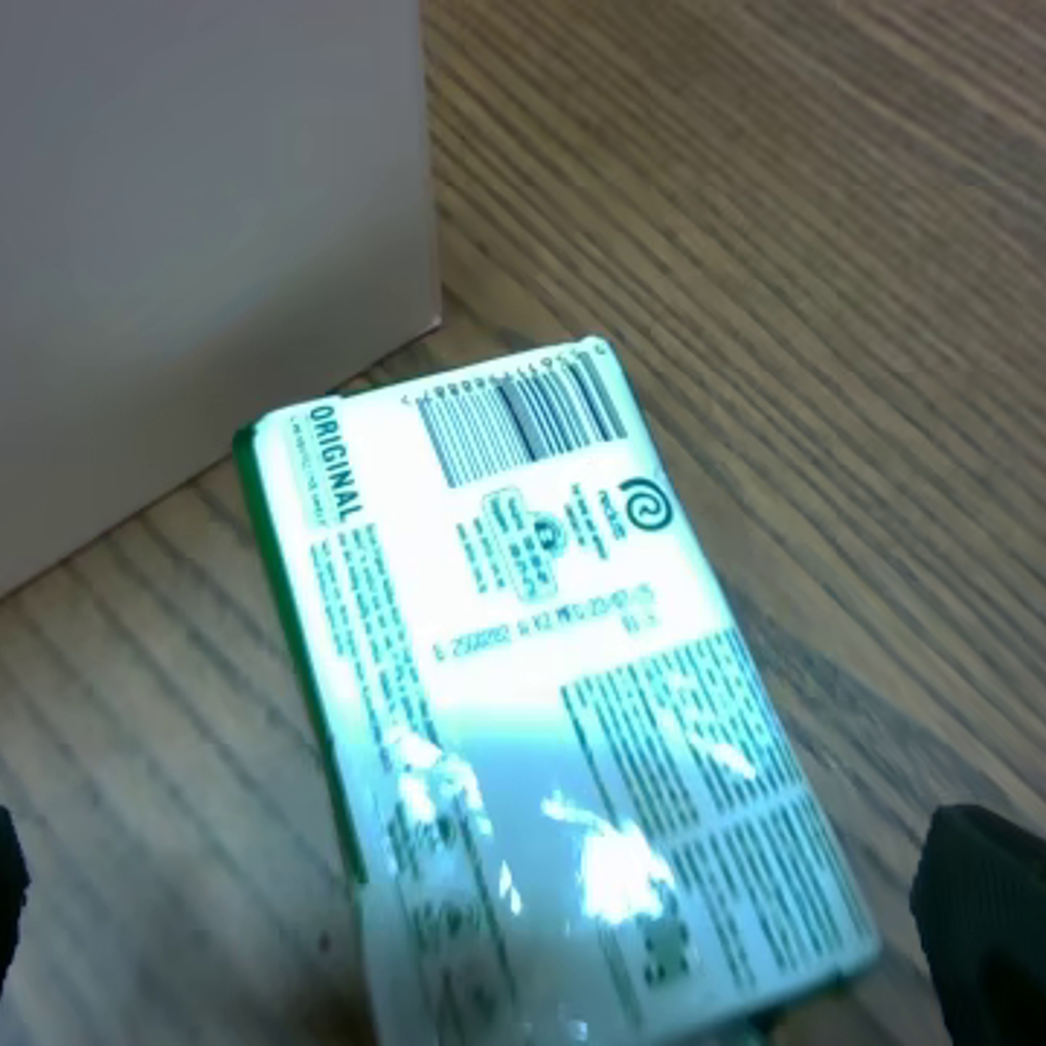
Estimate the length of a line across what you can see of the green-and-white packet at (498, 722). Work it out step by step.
Physical span ~ 5.2 cm
Endpoints: (327, 765), (750, 661)
Apparent span = sqrt((750 - 327)**2 + (765 - 661)**2) = 436 px
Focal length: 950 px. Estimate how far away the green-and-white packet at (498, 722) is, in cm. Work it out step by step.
Depth = focal length * physical span / apparent span = 950 * 5.2 / 436 = 11.3 cm
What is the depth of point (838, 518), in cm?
15.0
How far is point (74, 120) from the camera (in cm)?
8.8
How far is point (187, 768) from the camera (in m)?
0.137
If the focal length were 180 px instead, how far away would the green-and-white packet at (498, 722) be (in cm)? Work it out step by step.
Depth = focal length * physical span / apparent span = 180 * 5.2 / 436 = 2.1 cm
